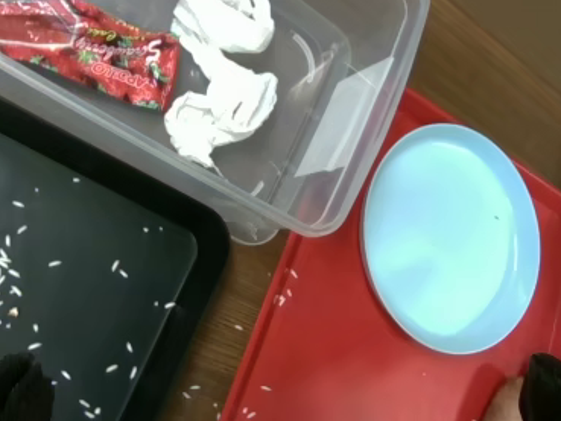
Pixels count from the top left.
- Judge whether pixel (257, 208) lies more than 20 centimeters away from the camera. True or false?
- true
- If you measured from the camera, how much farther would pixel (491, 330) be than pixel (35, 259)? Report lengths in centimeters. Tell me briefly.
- The gap is 11.3 centimeters.
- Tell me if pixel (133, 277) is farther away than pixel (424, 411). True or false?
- false
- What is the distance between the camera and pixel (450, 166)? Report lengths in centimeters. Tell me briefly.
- The depth is 42.2 centimeters.
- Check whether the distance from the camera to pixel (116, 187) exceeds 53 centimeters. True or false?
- false
